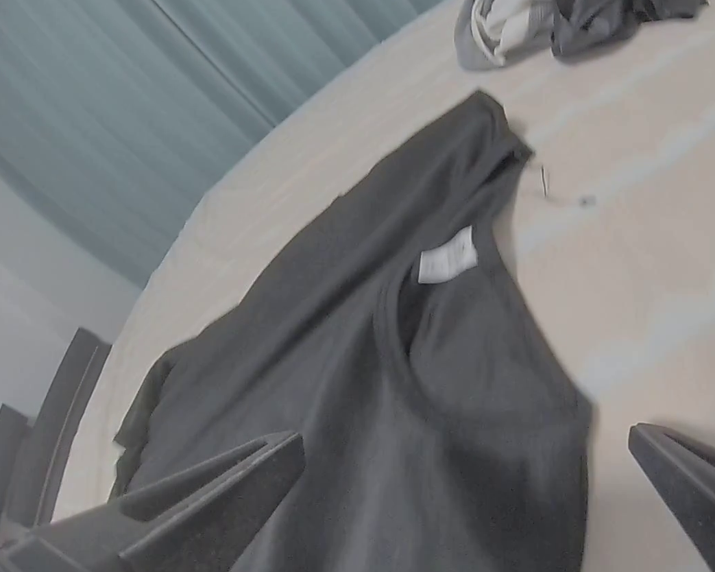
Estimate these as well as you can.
range the surface at (252, 8) to the surface at (277, 215) (inches) = 50.1
range the surface at (609, 2) to the surface at (529, 384) (inches) = 11.2
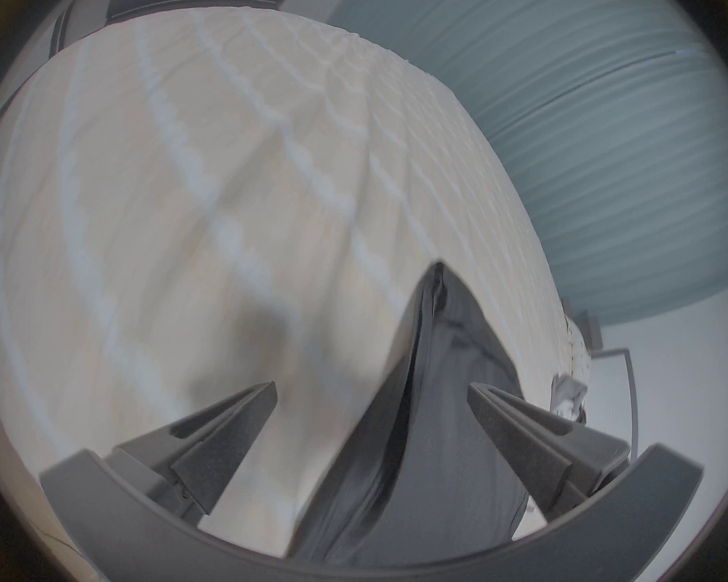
range the surface at (363, 395) to the surface at (418, 243) (inches) = 5.4
range the surface at (423, 306) to the surface at (516, 154) (inches) = 57.0
